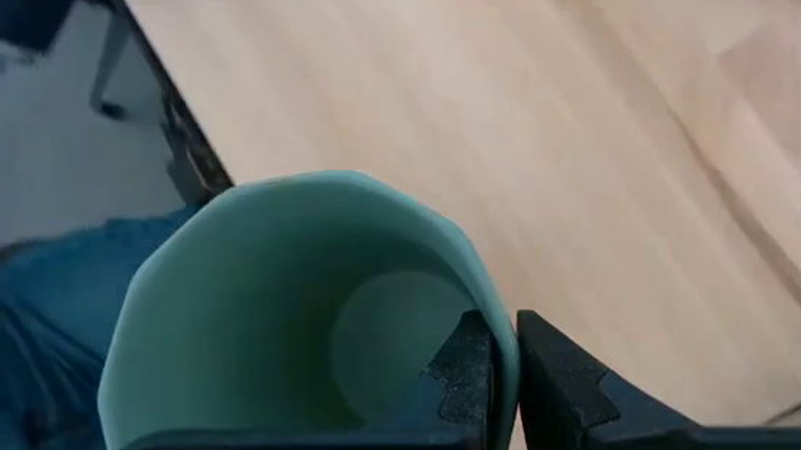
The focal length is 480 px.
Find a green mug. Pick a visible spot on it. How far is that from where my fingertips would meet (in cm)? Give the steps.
Where the fingertips would meet: at (508, 331), depth ≈ 10.9 cm
Green mug: at (298, 301), depth ≈ 14.4 cm
Forward = object depth - fingertip depth = 14.4 - 10.9 = 3.5 cm
Right of the fingertips ≈ -6.0 cm
Down from the fingertips ≈ -0.3 cm
Total distance = √(forward² + right² + down²) = √(3.5² + (-6.0)² + (-0.3)²) = 7.0 cm
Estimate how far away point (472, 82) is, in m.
0.253
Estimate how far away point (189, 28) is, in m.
0.269
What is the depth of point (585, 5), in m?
0.372
